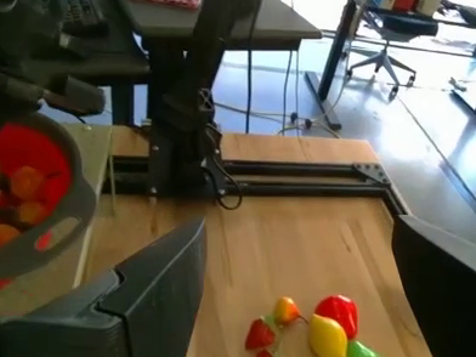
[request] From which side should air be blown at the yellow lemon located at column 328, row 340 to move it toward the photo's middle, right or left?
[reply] right
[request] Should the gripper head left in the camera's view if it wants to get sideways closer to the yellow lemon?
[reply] no
